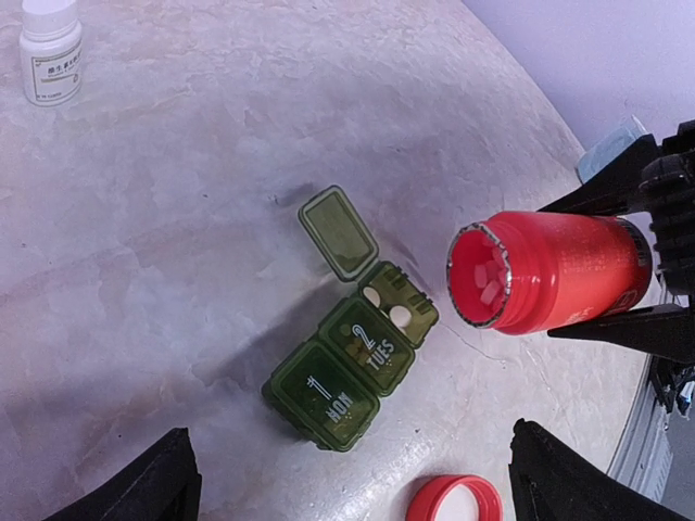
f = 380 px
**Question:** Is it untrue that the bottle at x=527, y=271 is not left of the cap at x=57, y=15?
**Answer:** no

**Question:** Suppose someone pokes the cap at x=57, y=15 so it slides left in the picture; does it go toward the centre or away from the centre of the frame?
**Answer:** away from the centre

